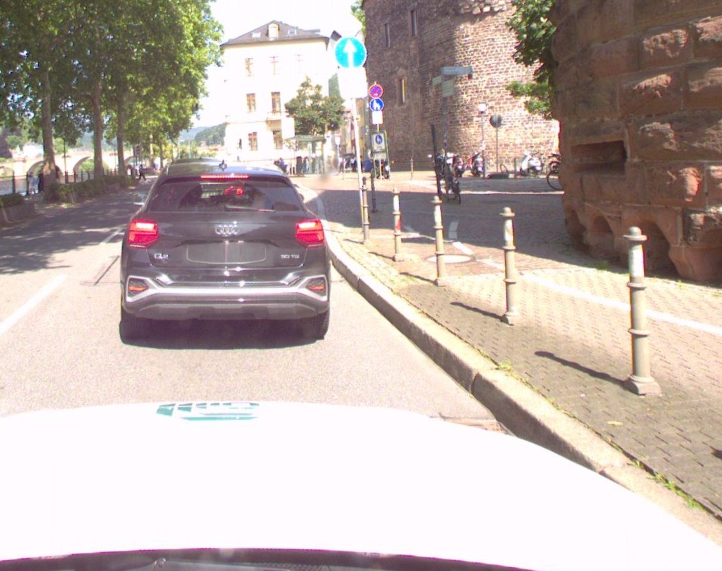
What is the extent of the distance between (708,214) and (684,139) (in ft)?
2.22

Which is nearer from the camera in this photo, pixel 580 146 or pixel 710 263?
pixel 710 263

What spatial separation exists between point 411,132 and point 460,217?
36.6m

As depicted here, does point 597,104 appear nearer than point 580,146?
Yes

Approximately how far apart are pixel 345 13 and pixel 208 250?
734cm

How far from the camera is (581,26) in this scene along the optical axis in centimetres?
754

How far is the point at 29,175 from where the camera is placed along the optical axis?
31289 millimetres

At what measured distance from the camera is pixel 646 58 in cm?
669

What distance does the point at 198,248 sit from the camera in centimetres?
491

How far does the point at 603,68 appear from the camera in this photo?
727cm

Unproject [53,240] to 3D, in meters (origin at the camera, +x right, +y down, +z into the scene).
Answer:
(-6.23, -0.77, 11.93)

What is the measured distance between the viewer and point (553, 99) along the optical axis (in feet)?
27.8

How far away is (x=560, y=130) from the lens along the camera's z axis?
28.1 ft

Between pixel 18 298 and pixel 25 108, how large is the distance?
107ft

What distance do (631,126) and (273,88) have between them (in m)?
62.9

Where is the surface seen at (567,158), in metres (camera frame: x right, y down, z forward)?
(2.41, -1.59, 8.57)

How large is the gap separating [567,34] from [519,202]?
9.29 meters

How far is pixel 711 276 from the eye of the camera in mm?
6900

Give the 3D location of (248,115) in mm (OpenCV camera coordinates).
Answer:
(-12115, -17712, 66019)

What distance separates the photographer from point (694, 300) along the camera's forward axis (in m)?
6.14

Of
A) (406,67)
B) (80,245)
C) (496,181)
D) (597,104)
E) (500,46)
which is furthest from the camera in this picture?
(406,67)

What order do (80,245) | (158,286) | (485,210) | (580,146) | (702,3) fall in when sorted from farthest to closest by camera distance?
1. (485,210)
2. (80,245)
3. (580,146)
4. (702,3)
5. (158,286)

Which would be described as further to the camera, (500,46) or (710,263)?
(500,46)
